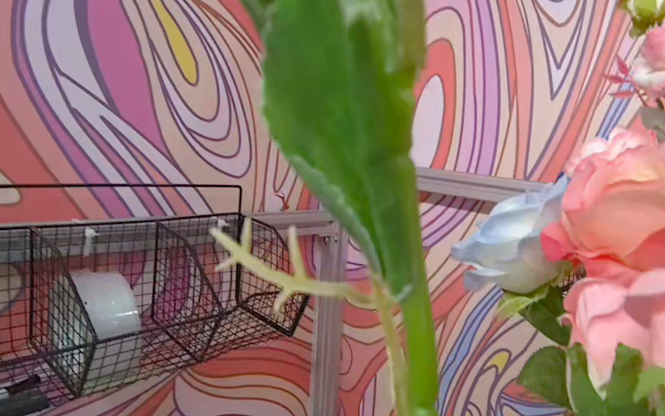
the depth at point 455,208?
74.0 centimeters
I'd like the distance from the camera to point 201,0.
70.0 centimeters
depth of point 272,0
6.9 centimeters
Assess if point 41,368 is at a larger distance from the camera than point 121,96. True or false?
False
How far is point 121,96 to point 201,0?
15.1 centimeters
Point 36,122 vs point 396,231, which is nearer the lens?
Point 396,231
